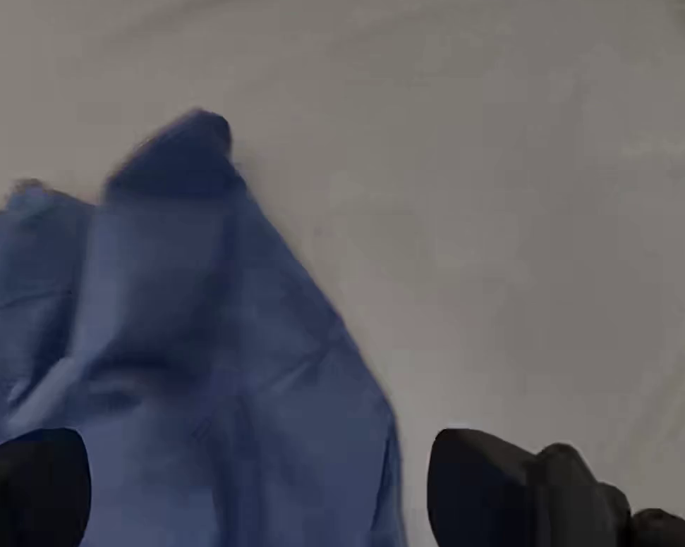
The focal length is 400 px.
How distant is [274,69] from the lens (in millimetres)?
201

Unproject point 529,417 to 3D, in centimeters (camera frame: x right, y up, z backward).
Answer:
(9.4, -6.9, -17.8)

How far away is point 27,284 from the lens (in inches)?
6.03

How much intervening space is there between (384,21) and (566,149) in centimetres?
13.9

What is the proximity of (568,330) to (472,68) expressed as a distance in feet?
0.533

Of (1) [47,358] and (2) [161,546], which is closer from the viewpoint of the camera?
(2) [161,546]

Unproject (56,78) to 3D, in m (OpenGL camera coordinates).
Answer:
(-0.165, 0.119, -0.177)

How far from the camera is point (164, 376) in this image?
17.3 cm

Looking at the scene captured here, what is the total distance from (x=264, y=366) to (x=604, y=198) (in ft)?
0.736

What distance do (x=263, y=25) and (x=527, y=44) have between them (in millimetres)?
187

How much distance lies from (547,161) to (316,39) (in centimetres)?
15.4

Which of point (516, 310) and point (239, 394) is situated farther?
point (516, 310)

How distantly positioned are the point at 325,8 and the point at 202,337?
0.696ft

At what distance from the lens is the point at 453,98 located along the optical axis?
0.710 ft

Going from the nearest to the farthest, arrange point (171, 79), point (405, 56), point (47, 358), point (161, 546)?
1. point (161, 546)
2. point (47, 358)
3. point (171, 79)
4. point (405, 56)

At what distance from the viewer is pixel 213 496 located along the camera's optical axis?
14.3 centimetres

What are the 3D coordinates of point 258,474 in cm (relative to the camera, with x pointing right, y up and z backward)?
(-3.2, -8.4, -15.2)

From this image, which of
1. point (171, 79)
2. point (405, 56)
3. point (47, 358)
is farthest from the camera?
point (405, 56)

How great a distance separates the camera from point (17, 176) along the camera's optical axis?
6.28 inches

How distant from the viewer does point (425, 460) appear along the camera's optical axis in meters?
0.165

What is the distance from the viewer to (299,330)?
0.168 meters

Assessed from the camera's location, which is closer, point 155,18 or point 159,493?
point 159,493

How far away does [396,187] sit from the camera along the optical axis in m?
0.194
